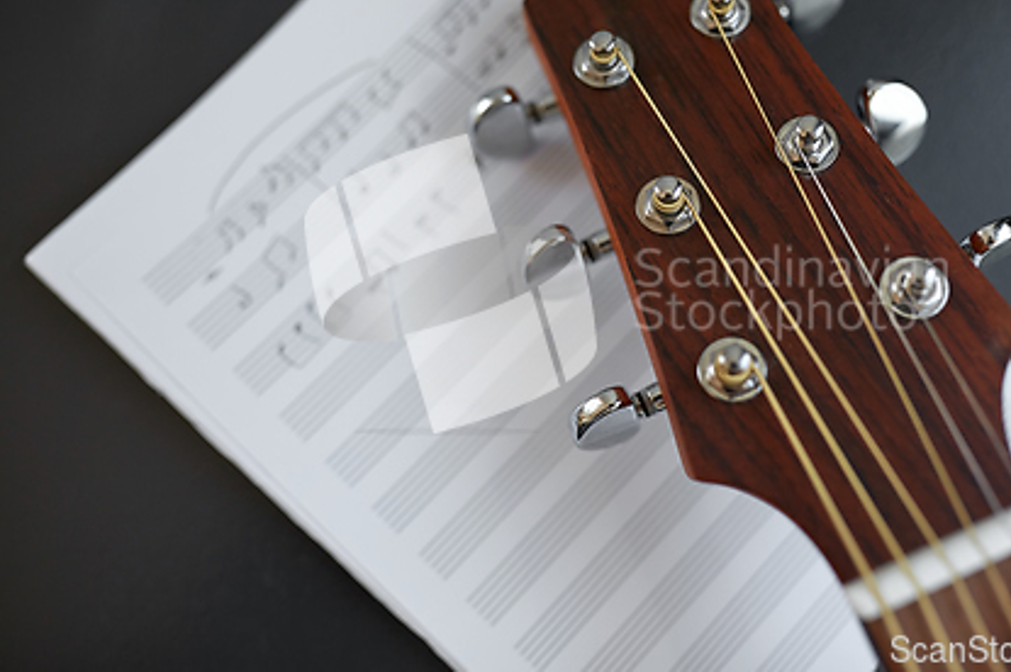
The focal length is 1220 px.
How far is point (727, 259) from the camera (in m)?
0.265
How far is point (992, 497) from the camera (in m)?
0.243
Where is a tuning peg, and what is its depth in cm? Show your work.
Pixel: (612, 417)
Edges: (571, 437), (663, 395)
Size in the image = sqrt((663 - 571)^2 + (437 - 395)^2) = 101 px
True size ≈ 2.2 cm
Depth = focal length * true size / size in the image = 1220 * 2.2 / 101 = 26.6 cm
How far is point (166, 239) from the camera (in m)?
0.327
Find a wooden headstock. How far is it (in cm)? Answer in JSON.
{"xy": [812, 256], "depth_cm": 26.4}
